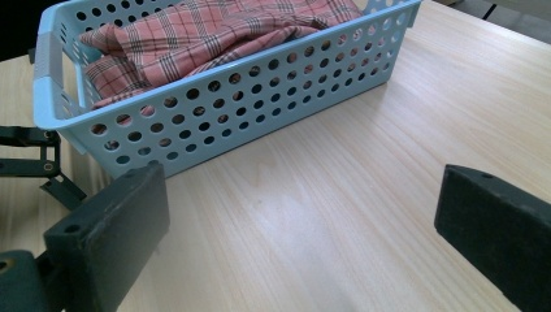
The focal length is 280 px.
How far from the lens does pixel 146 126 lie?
0.606 feet

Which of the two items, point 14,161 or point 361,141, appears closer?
point 14,161

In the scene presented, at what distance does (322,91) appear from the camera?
0.251 metres

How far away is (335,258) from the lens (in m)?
0.179

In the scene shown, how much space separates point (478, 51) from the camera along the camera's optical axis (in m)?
0.316

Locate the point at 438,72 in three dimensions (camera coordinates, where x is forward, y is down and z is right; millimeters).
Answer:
(297, -88, 173)

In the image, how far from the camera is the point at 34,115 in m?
0.163

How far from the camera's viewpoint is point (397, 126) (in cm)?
24.9

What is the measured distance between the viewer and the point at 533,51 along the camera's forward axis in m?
0.308

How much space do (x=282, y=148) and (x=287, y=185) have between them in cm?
3.7

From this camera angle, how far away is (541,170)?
209 mm

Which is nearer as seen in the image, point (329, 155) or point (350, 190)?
point (350, 190)

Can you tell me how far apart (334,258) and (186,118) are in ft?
0.445

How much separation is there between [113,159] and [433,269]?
0.712ft

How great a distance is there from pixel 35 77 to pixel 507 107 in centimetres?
38.0

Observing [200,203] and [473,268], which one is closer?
[473,268]

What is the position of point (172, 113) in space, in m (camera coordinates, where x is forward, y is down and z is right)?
(0.187, -0.028, -0.068)

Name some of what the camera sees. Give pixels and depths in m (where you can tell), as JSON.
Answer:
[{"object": "basket", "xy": [273, 83], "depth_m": 0.218}, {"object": "cloth", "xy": [195, 33]}]
